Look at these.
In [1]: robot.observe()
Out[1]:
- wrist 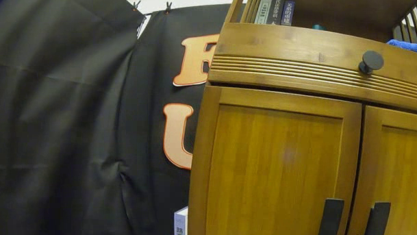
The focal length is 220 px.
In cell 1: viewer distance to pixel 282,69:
36 cm.
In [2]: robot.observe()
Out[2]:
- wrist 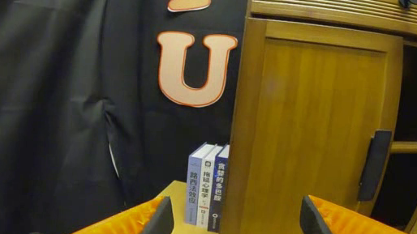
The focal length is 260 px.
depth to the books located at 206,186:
67 cm.
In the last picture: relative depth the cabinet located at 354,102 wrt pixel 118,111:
-68 cm.
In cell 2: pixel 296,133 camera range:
40 cm.
